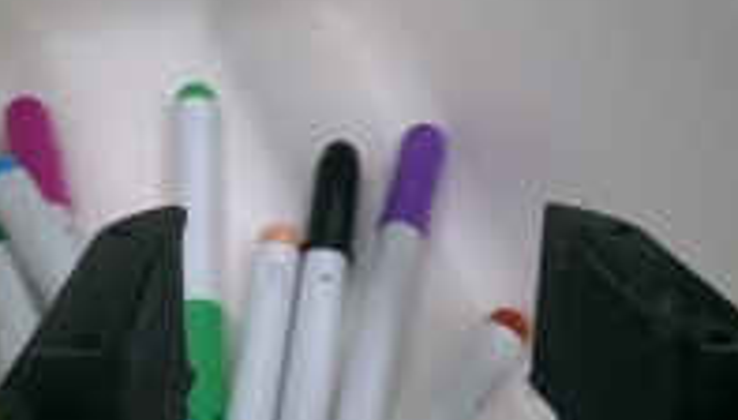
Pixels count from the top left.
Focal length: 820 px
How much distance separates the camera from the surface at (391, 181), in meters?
It's roughly 0.292 meters from the lens.
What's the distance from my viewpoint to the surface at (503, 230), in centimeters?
About 28.4 centimeters.
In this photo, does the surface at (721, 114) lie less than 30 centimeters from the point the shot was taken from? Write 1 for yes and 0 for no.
1
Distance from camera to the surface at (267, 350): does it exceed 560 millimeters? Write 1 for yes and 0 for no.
0
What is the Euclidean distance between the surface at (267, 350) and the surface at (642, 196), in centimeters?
Estimated: 11.5 centimeters.
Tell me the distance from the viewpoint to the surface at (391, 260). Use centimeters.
Depth: 27.1 centimeters.
